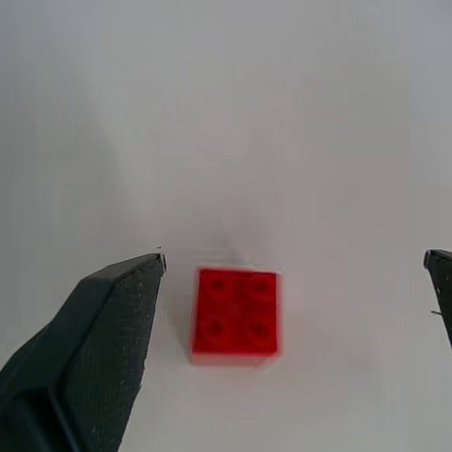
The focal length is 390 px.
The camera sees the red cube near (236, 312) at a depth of 13.8 centimeters.
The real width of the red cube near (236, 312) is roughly 3.1 centimeters.
